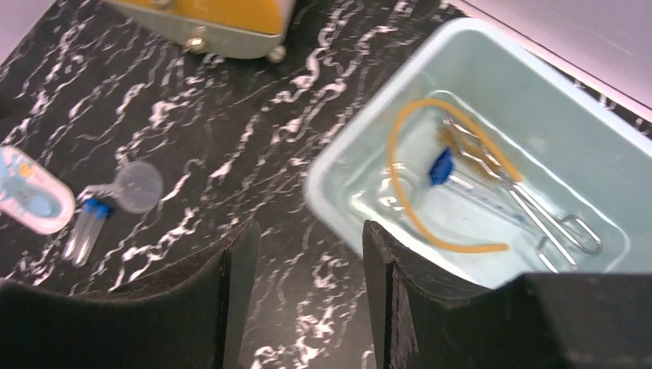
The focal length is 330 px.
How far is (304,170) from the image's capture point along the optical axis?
42.2cm

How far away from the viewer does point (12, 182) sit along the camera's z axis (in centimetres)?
45.9

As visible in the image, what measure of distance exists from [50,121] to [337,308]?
1.572 feet

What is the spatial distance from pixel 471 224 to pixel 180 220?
0.362 m

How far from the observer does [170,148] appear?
17.56 inches

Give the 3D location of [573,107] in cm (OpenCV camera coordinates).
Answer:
(19.6, -6.4, 26.2)

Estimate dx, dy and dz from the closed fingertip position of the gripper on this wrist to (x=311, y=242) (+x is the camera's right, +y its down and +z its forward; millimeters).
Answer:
(-11, 49, 260)

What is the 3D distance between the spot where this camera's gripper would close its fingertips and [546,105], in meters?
0.251

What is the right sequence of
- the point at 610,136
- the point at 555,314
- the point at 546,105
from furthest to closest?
the point at 546,105
the point at 610,136
the point at 555,314

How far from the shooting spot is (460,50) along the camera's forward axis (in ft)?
0.972

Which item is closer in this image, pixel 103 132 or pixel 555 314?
pixel 555 314

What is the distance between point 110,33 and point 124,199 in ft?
0.814

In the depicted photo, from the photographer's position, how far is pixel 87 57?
0.480 metres

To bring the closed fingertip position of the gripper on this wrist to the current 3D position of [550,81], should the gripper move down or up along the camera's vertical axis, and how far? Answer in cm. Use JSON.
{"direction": "up", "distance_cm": 10.1}

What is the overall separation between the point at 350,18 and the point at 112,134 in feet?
1.189

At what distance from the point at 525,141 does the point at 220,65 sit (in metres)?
0.387

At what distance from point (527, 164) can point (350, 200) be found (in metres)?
0.198

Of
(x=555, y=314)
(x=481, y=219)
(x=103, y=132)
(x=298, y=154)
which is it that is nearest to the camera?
(x=555, y=314)

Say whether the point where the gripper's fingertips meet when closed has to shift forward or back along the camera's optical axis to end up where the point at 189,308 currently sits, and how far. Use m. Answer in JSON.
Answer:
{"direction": "back", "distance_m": 0.076}

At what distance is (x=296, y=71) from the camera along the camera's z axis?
44.2cm

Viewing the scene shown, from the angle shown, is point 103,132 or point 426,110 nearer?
point 426,110

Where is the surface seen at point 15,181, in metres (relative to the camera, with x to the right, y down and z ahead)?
(-0.433, -0.010, 0.459)

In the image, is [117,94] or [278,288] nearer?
[278,288]

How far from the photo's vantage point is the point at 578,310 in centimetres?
3.2

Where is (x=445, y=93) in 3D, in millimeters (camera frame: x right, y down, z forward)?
(133, -106, 372)

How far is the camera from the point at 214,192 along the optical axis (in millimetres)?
431

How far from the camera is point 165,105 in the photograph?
17.94 inches
